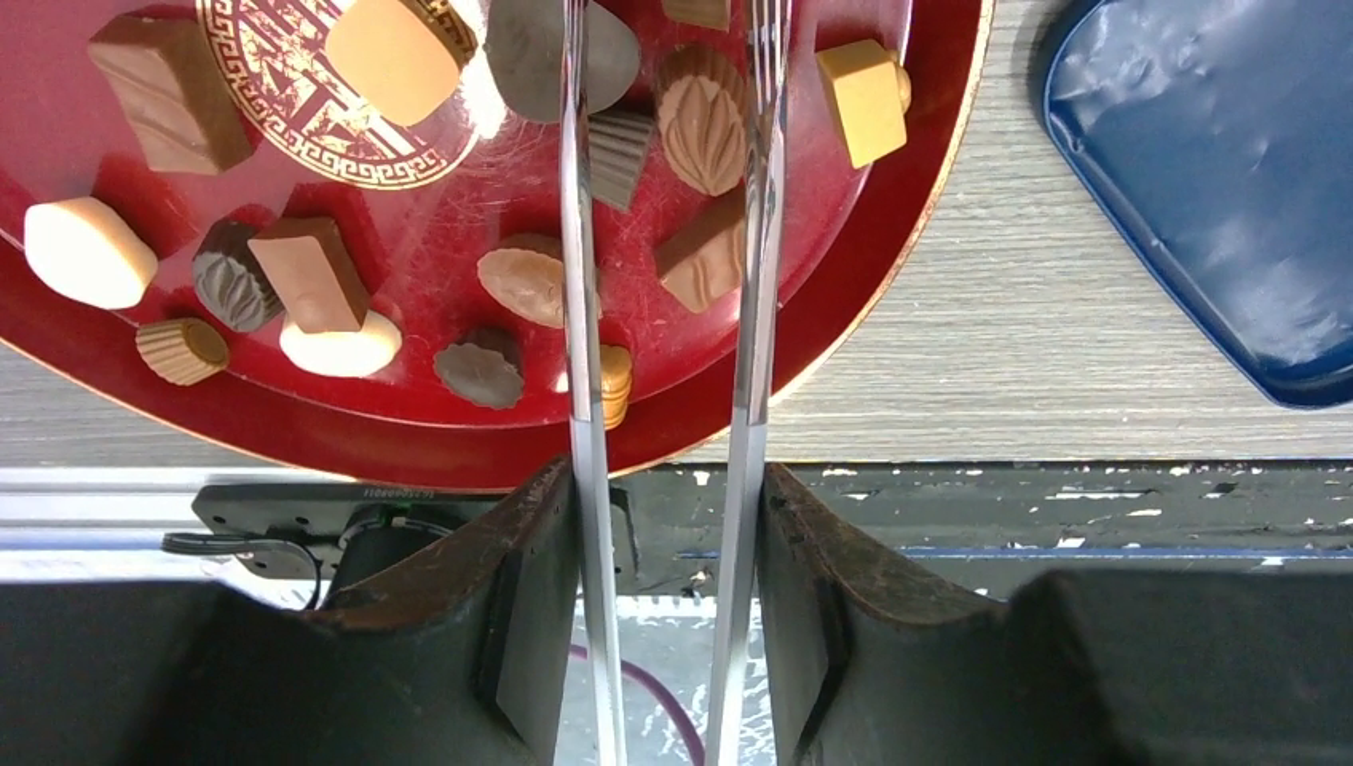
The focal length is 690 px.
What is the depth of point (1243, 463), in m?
0.28
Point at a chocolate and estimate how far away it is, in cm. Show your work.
Pixel: (152, 59)
Opposite edges: (124, 117), (217, 70)
Apparent span = √((217 - 124)² + (117 - 70)²) = 104 px
Real span ≈ 2.5 cm
Distance from the camera = focal length × real span / apparent span = 690 × 2.5 / 104 = 16.6 cm
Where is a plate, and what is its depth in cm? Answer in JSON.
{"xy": [434, 187], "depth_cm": 19.9}
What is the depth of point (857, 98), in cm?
15.7
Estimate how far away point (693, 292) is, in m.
0.20
